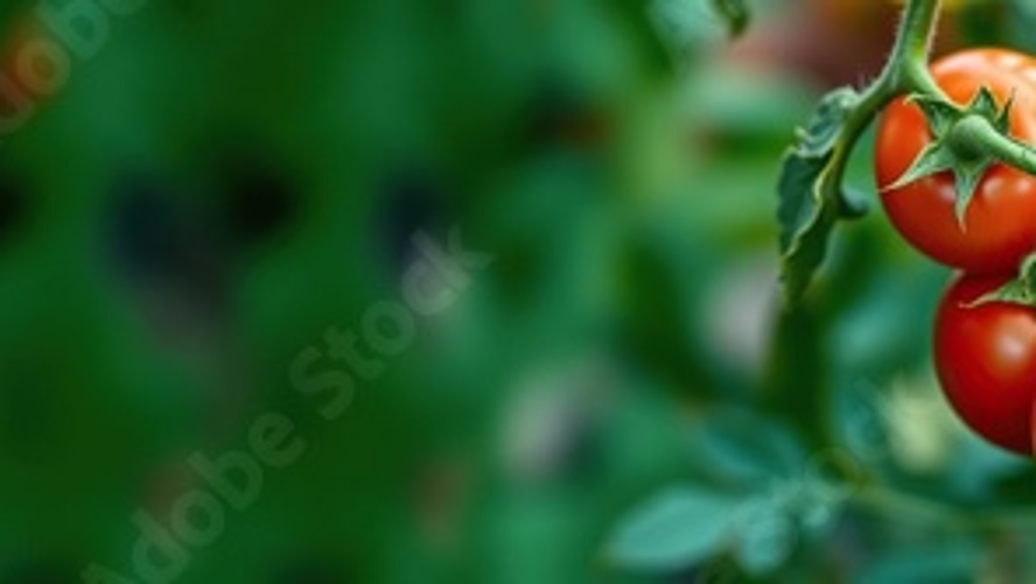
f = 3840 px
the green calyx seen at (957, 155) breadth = 1.4 in.
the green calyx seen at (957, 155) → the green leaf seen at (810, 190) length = 2.3 in.
